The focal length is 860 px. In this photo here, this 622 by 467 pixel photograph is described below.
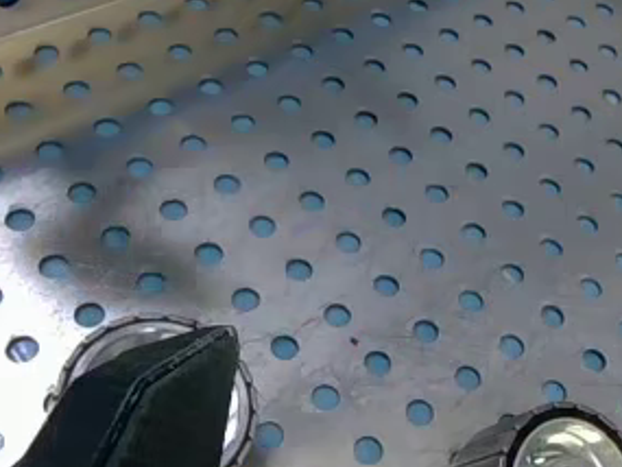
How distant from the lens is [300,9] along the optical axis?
26.2cm

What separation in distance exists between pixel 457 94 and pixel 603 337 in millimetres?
85

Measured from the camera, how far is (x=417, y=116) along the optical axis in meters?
0.244

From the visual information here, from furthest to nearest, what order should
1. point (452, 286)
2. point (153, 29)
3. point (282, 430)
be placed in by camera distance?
point (153, 29) > point (452, 286) > point (282, 430)

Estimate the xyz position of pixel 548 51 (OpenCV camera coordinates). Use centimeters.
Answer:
(7.6, -5.8, 26.8)

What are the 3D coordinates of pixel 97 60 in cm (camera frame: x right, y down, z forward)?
(-5.5, -4.6, 23.8)

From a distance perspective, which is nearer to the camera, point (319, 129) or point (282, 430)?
point (282, 430)

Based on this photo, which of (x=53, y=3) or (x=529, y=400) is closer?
(x=529, y=400)

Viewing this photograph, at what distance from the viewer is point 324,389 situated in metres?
0.191

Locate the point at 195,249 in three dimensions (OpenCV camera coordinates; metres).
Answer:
(-0.027, 0.004, 0.208)

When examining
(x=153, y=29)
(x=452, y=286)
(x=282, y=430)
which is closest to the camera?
(x=282, y=430)

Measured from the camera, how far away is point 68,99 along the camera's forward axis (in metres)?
0.229

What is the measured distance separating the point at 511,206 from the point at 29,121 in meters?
0.126

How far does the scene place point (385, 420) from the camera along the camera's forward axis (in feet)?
0.616

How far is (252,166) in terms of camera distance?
0.225m

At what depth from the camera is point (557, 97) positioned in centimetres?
25.8

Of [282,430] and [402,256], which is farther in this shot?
[402,256]

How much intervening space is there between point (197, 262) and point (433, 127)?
0.080 meters

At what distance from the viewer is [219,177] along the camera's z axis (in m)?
0.221

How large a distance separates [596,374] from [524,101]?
91 millimetres

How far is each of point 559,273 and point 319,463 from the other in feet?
0.274

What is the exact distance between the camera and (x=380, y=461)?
182mm

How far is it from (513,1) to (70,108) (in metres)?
0.144
